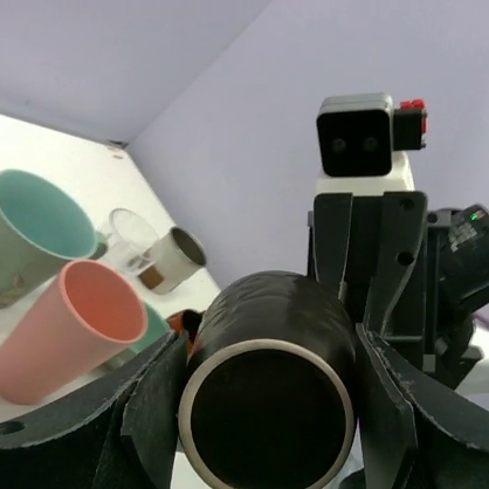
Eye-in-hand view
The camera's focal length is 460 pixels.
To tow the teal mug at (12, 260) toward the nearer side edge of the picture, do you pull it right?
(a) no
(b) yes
a
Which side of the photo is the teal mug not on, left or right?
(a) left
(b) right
b
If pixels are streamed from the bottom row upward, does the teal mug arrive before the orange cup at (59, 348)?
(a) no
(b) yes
a
